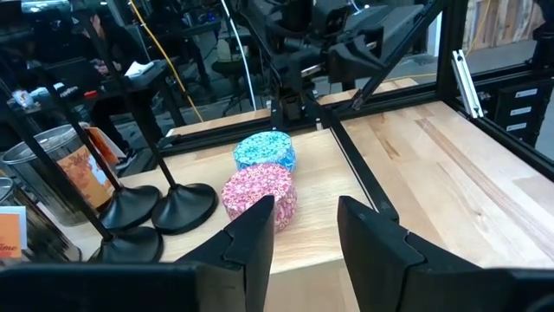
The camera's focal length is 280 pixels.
Is the metal tin at [50, 248] at a distance of less than 16 centimetres from the tips of the gripper fingers?
Answer:
No
7.7 centimetres forward along the gripper axis — would that still leave it short of the orange label at [80, 165]?
Answer:
Yes
How far should the hand move laterally to line up with the orange label at [80, 165]? Use a full sentence.
Answer:
The side offset from the fingertips to the orange label at [80, 165] works out to 22.4 centimetres to the left.
